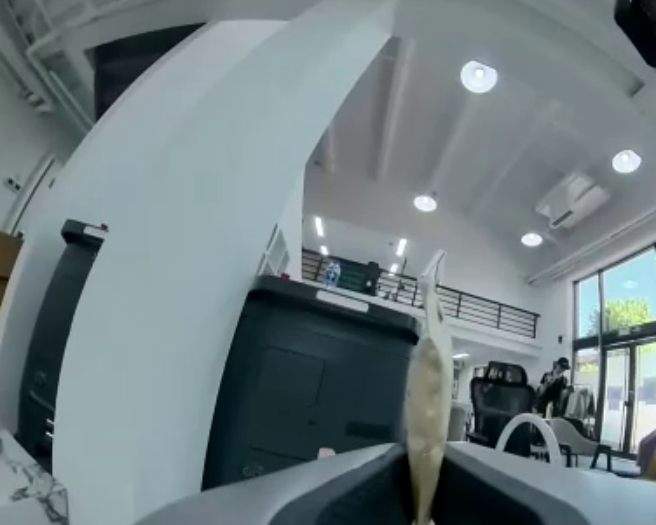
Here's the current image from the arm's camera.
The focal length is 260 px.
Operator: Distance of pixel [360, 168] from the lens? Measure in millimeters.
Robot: 7002 millimeters.
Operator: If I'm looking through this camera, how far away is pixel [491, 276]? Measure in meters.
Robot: 6.031 meters.
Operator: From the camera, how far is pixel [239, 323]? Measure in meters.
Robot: 0.668 meters.
